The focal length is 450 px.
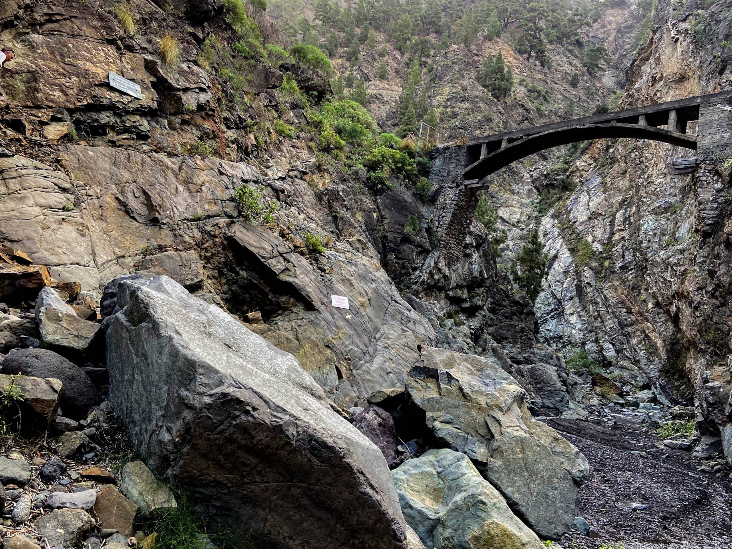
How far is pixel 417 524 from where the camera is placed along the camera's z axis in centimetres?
503

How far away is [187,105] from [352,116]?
903 cm

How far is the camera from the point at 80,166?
7.46 metres

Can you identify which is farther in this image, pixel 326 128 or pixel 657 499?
pixel 326 128

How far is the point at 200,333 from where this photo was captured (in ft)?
12.1

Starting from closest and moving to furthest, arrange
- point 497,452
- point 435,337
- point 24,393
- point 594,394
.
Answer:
point 24,393, point 497,452, point 435,337, point 594,394

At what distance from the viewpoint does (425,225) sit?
1814 cm

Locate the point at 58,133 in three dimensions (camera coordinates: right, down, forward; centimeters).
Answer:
(-520, -238, 754)

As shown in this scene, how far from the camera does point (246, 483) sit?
123 inches

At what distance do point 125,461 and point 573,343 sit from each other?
2858 cm

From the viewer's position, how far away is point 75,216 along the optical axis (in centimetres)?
689

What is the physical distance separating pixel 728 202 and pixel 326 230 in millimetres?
14616

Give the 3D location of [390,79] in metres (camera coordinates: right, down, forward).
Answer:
(2.68, -21.20, 48.38)

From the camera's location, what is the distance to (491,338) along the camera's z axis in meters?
20.2

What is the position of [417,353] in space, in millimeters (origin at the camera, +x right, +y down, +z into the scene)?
(1262, 1937, 10969)

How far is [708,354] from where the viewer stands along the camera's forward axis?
16.1 meters

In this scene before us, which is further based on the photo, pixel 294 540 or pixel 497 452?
pixel 497 452

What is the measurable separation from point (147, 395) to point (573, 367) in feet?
83.5

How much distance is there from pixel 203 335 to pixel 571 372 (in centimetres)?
2358

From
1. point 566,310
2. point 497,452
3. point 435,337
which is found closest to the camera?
point 497,452

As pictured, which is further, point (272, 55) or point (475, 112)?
point (475, 112)

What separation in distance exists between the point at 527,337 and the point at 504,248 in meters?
14.2

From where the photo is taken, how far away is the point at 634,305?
2509 centimetres
